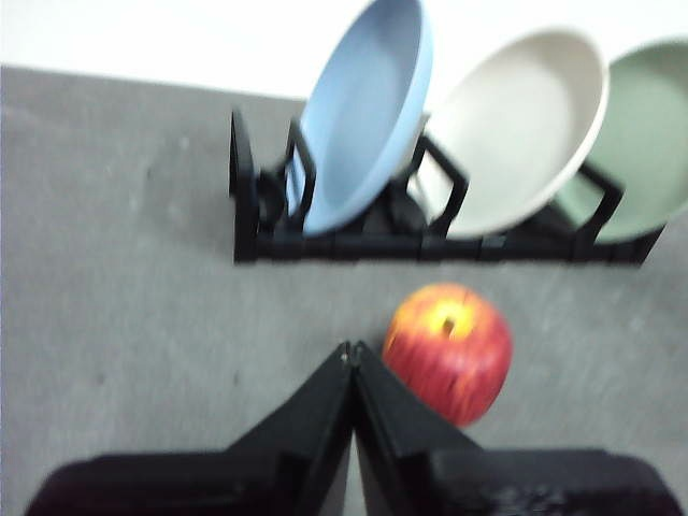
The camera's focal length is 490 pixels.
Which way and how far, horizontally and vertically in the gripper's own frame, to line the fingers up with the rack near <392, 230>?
Move 37 millimeters right and 64 millimeters down.
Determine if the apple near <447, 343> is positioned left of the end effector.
No.
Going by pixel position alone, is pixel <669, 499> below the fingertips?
Yes.
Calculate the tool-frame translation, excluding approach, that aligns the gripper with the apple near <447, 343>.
Move 50 millimeters right and 62 millimeters down.
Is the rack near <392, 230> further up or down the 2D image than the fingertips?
The rack near <392, 230> is further up in the 2D image.
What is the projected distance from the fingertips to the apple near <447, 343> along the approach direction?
Roughly 122 millimeters ahead of the tips.
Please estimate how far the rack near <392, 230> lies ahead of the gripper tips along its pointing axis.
330 millimeters or so.
